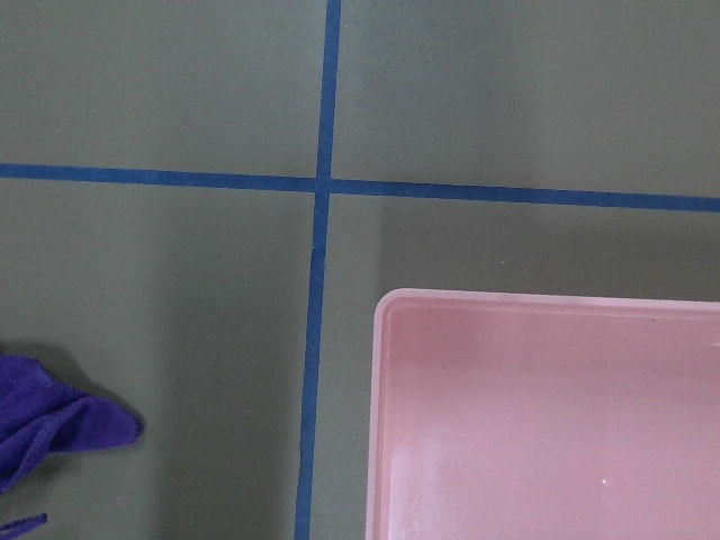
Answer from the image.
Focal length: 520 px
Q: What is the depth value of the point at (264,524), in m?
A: The depth is 0.355 meters.
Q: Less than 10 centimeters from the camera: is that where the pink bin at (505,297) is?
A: nope
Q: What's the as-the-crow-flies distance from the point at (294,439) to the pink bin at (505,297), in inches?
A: They're about 7.3 inches apart.
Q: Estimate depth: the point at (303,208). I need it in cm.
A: Depth: 36.3 centimeters.
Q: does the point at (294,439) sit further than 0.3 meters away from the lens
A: yep
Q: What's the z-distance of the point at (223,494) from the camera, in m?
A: I'd estimate 0.356 meters.
